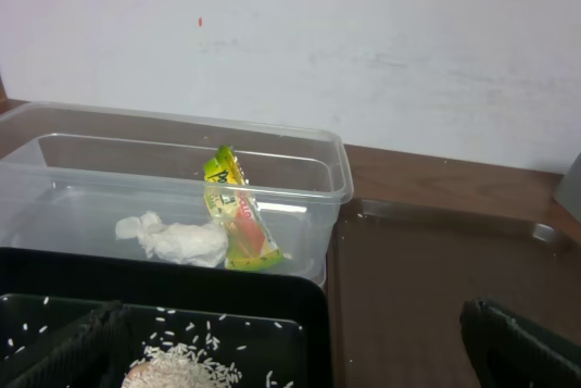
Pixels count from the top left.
the brown tray at (x=419, y=258) left or right of hand: right
left/right shift for the black tray at (x=2, y=279): 23.0 centimetres left
the black tray at (x=2, y=279) forward offset from the gripper tips along the tool axis: 14.4 centimetres
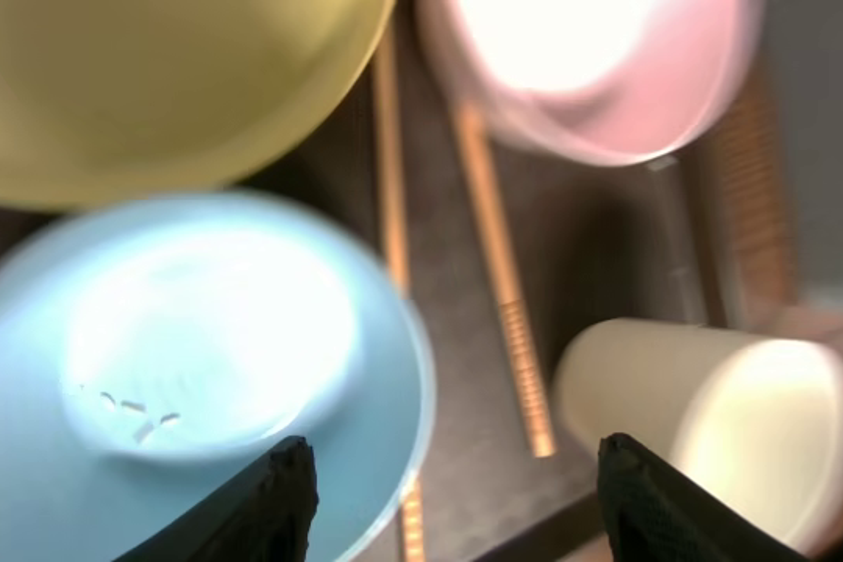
the light blue bowl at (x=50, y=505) left or right of hand: left
the light blue bowl forward offset from the gripper tips along the tool axis: 2.6 centimetres
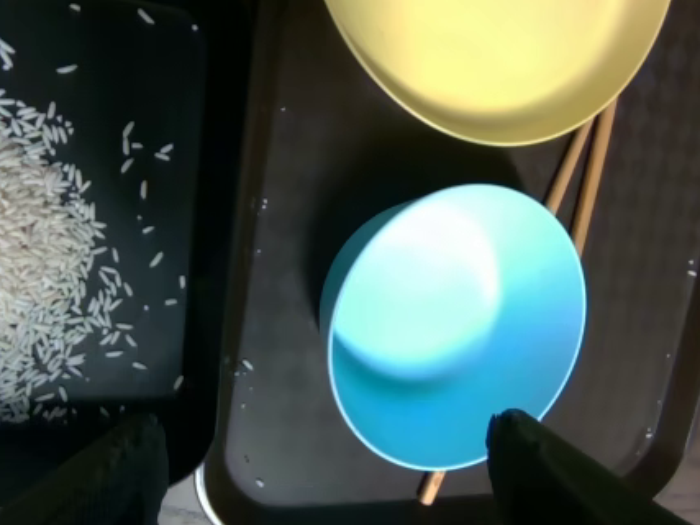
the light blue bowl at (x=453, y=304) left or right of hand: right
the light blue bowl forward offset from the gripper tips along the tool axis: 15.3 centimetres
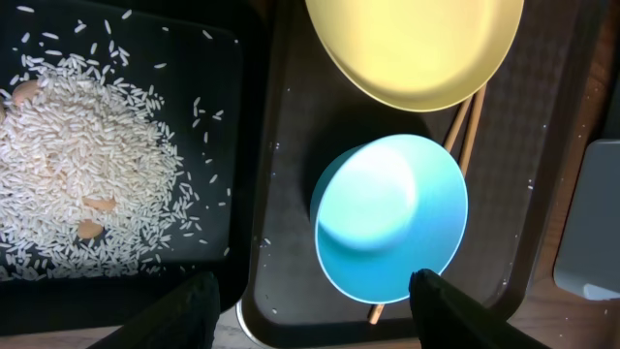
the black tray at (x=216, y=69) left or right of hand: left
the light blue bowl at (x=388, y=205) forward offset from the gripper tips along the tool axis: 15.3 centimetres
